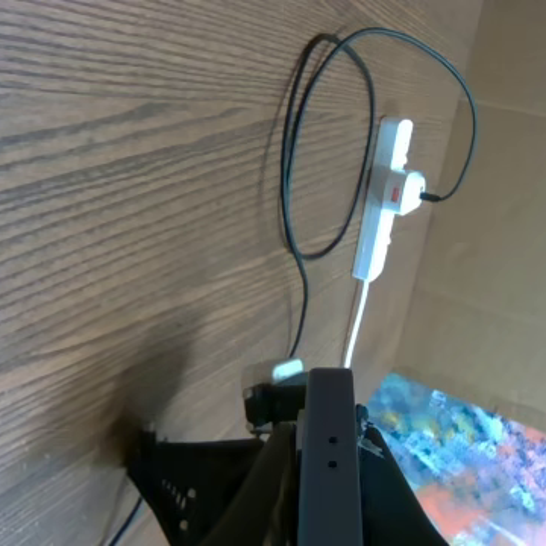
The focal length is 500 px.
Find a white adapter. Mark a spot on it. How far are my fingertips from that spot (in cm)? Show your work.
Where the fingertips would meet: at (328, 448), depth ≈ 9.5 cm
White adapter: at (398, 187), depth ≈ 57.3 cm
Ahead = object depth - fingertip depth = 57.3 - 9.5 = 47.8 cm
Right of the fingertips ≈ 7.6 cm
Down from the fingertips ≈ -13.4 cm
Total distance = √(ahead² + right² + down²) = √(47.8² + 7.6² + (-13.4)²) = 50.2 cm
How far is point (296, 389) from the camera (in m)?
0.285
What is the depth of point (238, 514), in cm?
6.1
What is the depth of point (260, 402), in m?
0.287
